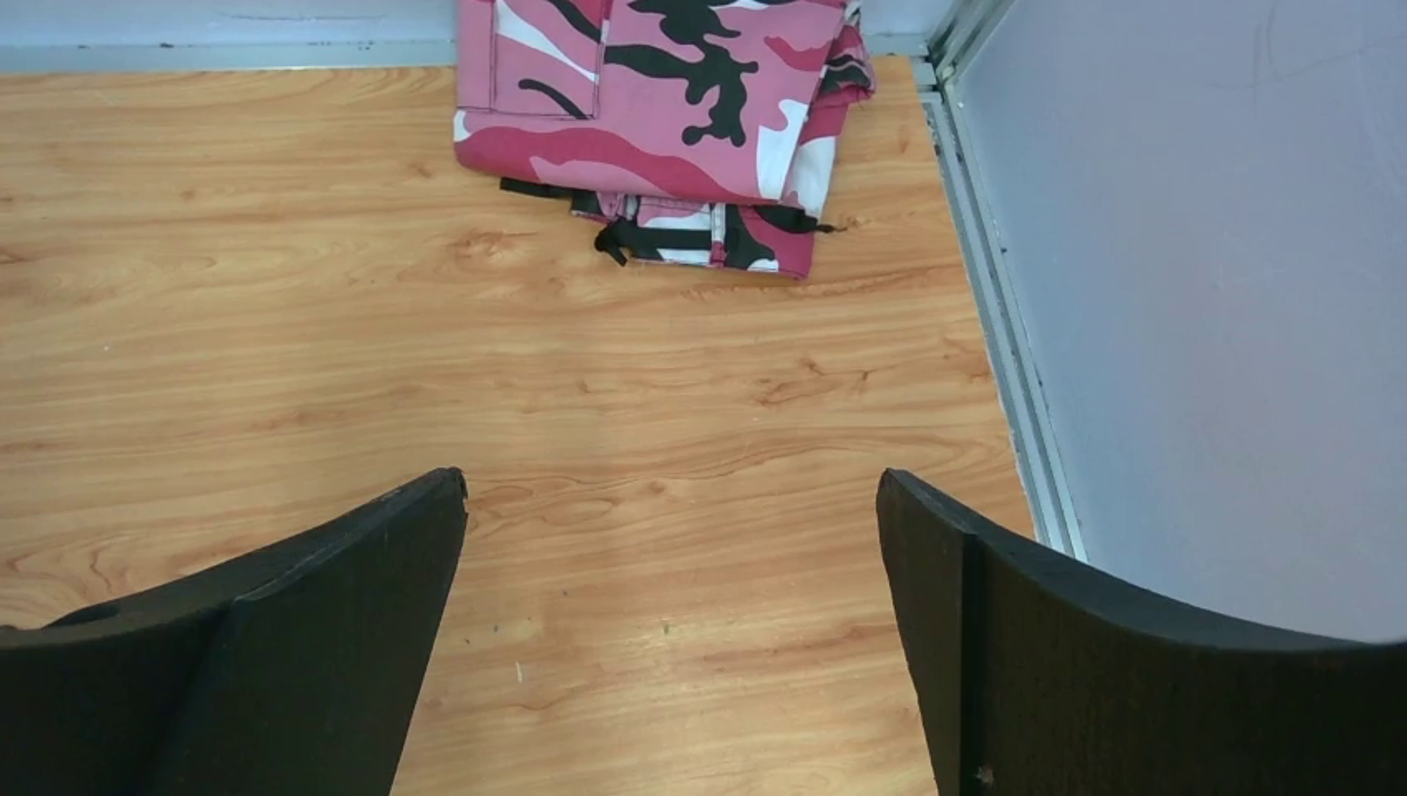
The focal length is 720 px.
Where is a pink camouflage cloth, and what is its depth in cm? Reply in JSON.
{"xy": [652, 108], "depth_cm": 46.5}
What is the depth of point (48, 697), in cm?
5.5
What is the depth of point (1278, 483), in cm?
39.5
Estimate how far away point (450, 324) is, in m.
0.474
